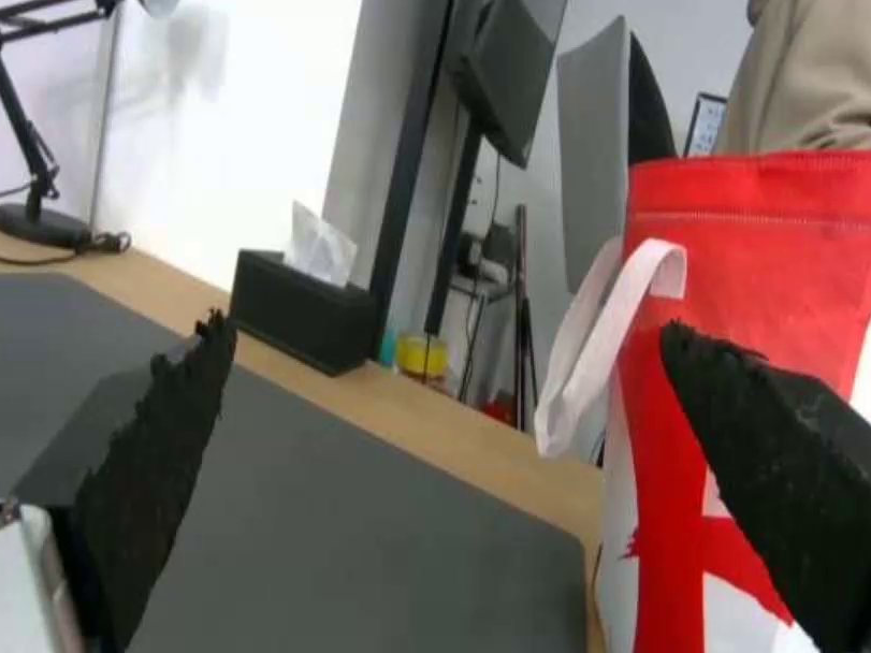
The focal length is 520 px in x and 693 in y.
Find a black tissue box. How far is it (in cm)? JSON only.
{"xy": [306, 317], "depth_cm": 79.0}
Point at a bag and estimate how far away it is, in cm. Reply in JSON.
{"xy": [785, 256], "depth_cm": 23.8}
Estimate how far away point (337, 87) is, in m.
0.928
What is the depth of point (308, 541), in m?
0.427
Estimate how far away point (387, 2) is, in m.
0.984
